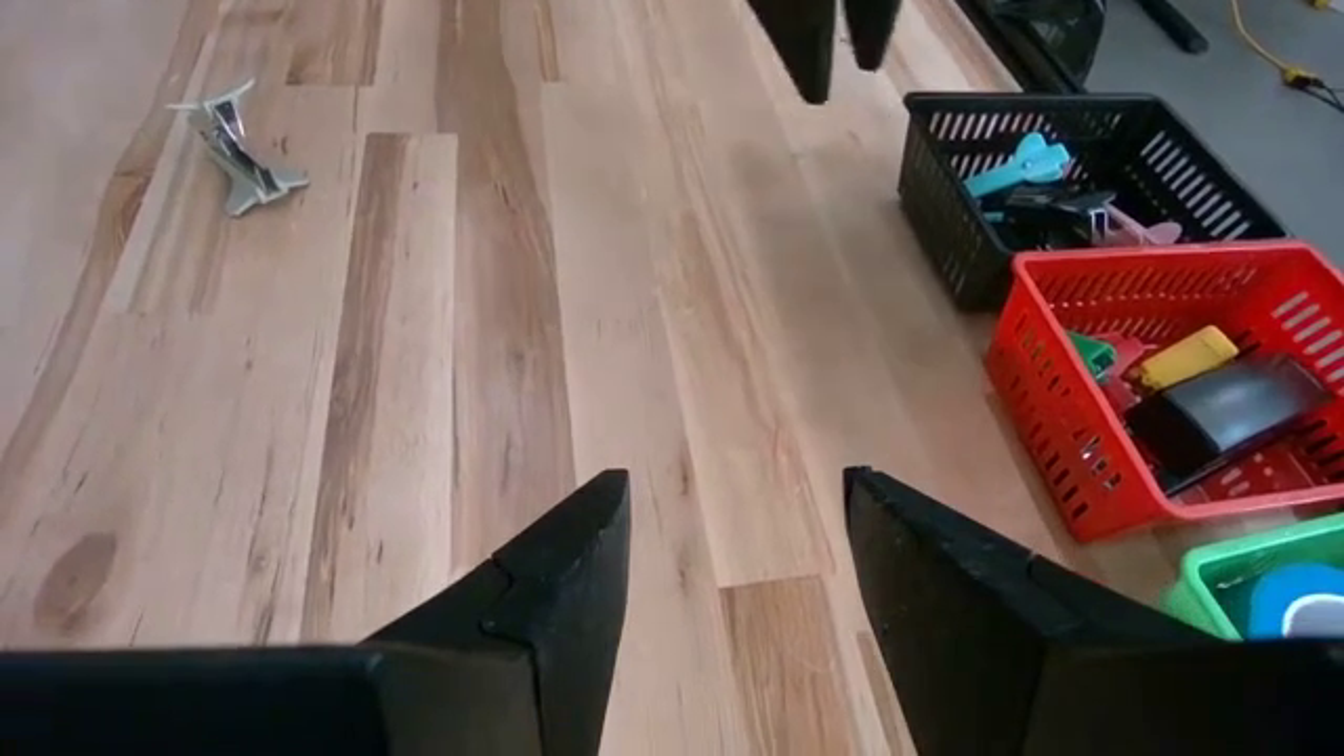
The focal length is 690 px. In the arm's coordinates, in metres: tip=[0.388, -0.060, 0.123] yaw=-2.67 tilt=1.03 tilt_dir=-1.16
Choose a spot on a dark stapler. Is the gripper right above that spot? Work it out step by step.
Dark stapler: pixel (1216, 410)
Going straight down, the gripper lands at: (673, 698)
Offset right in the image: about 0.179 m
Offset up in the image: about 0.082 m
Image right, in the arm's axes = (cos(yaw), sin(yaw)) = (cos(-2.67), sin(-2.67)) = (-0.891, -0.454)
Image up, in the arm's axes = (-sin(yaw), cos(yaw)) = (0.454, -0.891)
Move = offset right * image right + offset up * image up = 0.179 * (-0.891, -0.454) + 0.082 * (0.454, -0.891) = (-0.122, -0.154) m
Goal = tip + move = (0.388, -0.060) + (-0.122, -0.154) = (0.266, -0.214) m
Length of the move = sqrt((-0.122)^2 + (-0.154)^2) = 0.196 m
Lined up (within 0.02 m)? 0.196 >= 0.02, so no
